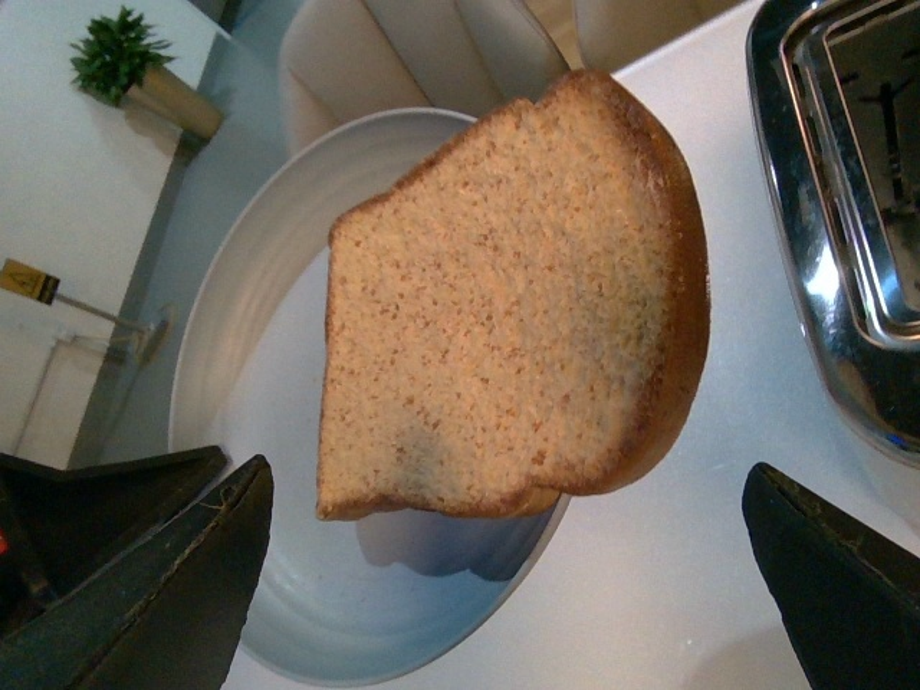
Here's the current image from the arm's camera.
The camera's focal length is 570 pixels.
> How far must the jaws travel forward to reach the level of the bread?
58 mm.
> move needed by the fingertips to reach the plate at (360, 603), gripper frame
Left 43 mm / down 104 mm / forward 51 mm.
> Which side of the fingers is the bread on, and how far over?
Right 7 mm.
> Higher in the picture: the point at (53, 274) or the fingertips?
The point at (53, 274).
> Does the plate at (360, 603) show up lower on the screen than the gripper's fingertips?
Yes.
